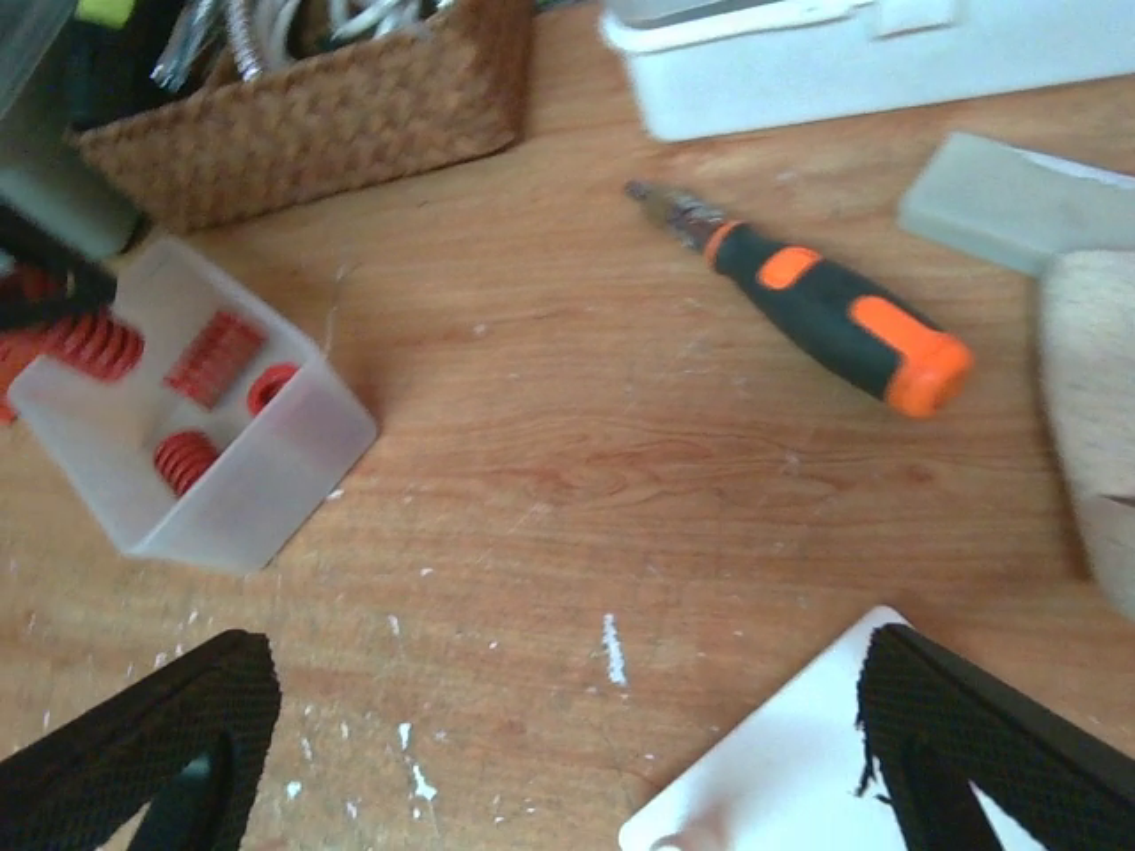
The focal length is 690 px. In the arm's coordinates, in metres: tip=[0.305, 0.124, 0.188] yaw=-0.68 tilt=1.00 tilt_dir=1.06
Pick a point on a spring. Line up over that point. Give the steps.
Spring: pixel (187, 452)
Spot straight below the gripper: (702, 750)
Offset right in the image ≈ -0.232 m
Offset up in the image ≈ 0.133 m
Image right, in the arm's axes = (cos(yaw), sin(yaw)) = (cos(-0.68), sin(-0.68)) = (0.778, -0.629)
Image up, in the arm's axes = (-sin(yaw), cos(yaw)) = (0.629, 0.778)
Move = offset right * image right + offset up * image up = -0.232 * (0.778, -0.629) + 0.133 * (0.629, 0.778) = (-0.097, 0.249) m
New position = tip + move = (0.305, 0.124) + (-0.097, 0.249) = (0.208, 0.373) m
Distance to move = sqrt((-0.097)^2 + 0.249^2) = 0.267 m
Lined up before the move (within 0.02 m)? 0.267 >= 0.02, so no
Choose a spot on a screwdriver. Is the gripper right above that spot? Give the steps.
Screwdriver: pixel (837, 314)
Spot straight below the gripper: (702, 750)
Offset right in the image ≈ 0.070 m
Offset up in the image ≈ 0.148 m
Image right, in the arm's axes = (cos(yaw), sin(yaw)) = (cos(-0.68), sin(-0.68)) = (0.778, -0.629)
Image up, in the arm's axes = (-sin(yaw), cos(yaw)) = (0.629, 0.778)
Move = offset right * image right + offset up * image up = 0.070 * (0.778, -0.629) + 0.148 * (0.629, 0.778) = (0.148, 0.071) m
New position = tip + move = (0.305, 0.124) + (0.148, 0.071) = (0.453, 0.195) m
Distance to move = sqrt(0.148^2 + 0.071^2) = 0.164 m
Lined up (within 0.02 m)? 0.164 >= 0.02, so no
